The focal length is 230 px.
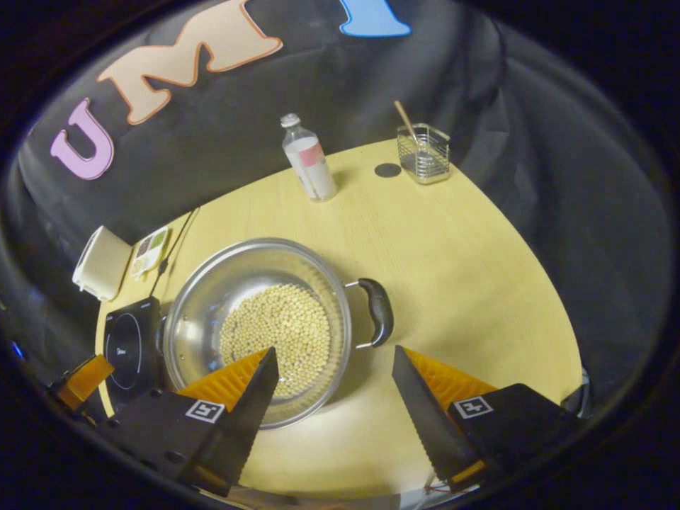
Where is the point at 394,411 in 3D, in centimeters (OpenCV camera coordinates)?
(6.3, 19.8, 19.2)

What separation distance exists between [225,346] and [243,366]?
0.234 metres

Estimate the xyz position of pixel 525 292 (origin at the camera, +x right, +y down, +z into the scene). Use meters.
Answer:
(0.252, 0.054, 0.227)

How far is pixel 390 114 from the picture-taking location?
17.15 inches

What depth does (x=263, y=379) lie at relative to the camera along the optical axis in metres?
0.104

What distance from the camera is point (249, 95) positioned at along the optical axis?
0.322m

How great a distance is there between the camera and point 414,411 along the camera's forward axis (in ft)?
0.287

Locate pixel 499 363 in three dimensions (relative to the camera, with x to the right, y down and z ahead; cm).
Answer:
(19.0, 14.3, 18.9)

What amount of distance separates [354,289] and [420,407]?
0.731ft

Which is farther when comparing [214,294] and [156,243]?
[156,243]

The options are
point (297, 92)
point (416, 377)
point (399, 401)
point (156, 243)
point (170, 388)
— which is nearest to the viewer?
point (416, 377)

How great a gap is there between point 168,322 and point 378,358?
0.309 meters

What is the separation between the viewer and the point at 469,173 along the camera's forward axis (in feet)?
2.096

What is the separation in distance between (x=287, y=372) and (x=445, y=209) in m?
0.360

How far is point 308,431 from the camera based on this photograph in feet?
0.637

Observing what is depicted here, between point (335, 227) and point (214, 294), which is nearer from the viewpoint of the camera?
point (214, 294)

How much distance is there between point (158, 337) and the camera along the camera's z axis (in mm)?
288

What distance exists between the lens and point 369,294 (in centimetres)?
21.6

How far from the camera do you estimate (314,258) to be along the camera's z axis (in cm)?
25.4

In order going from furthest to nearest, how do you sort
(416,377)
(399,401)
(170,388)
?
(170,388) → (399,401) → (416,377)

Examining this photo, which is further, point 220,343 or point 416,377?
point 220,343

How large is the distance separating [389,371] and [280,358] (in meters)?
0.138

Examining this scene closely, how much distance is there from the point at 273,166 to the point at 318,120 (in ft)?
0.572
